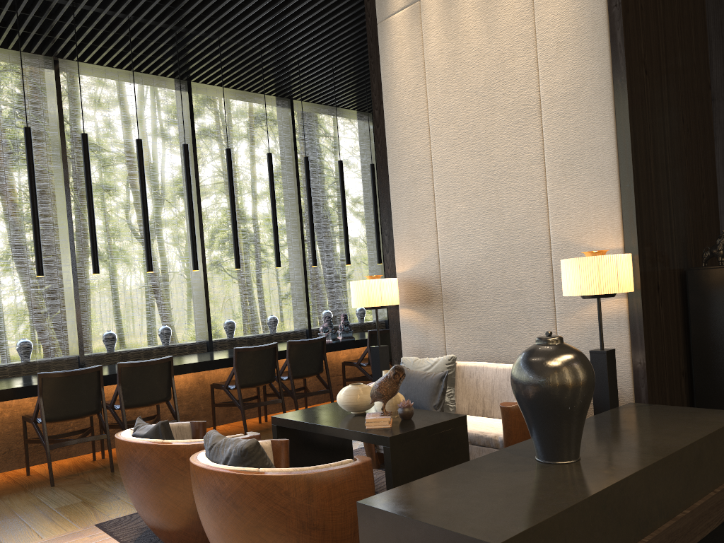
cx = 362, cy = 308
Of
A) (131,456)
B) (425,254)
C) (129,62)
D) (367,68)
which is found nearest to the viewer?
(131,456)

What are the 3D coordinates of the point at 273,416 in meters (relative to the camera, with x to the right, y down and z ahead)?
(-0.53, 0.65, 3.76)

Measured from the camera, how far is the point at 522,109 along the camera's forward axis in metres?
4.11

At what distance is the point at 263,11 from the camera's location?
591 centimetres

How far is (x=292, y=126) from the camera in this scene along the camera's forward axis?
8525 mm

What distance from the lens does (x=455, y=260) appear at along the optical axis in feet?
15.2

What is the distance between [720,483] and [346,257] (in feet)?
17.6

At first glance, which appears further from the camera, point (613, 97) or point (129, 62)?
point (129, 62)

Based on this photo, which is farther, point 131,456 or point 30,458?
point 30,458

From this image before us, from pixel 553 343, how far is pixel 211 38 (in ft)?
18.2

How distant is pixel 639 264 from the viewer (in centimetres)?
358

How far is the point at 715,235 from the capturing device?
4.33m

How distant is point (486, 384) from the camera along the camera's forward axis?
13.5ft

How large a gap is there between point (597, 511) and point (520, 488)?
243mm

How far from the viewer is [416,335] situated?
499 centimetres

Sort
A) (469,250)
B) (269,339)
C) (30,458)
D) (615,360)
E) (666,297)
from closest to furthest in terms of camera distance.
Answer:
(615,360)
(666,297)
(469,250)
(30,458)
(269,339)

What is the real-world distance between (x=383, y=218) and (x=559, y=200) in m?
1.61

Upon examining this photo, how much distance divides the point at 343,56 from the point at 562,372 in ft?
19.2

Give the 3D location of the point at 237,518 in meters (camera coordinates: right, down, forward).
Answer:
(-0.46, 0.78, 2.31)

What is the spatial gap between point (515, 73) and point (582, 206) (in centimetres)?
103

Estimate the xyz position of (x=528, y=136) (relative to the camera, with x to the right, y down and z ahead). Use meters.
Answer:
(1.09, -1.13, 4.09)

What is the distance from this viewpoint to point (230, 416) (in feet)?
21.1

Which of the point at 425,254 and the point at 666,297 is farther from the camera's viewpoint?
the point at 425,254
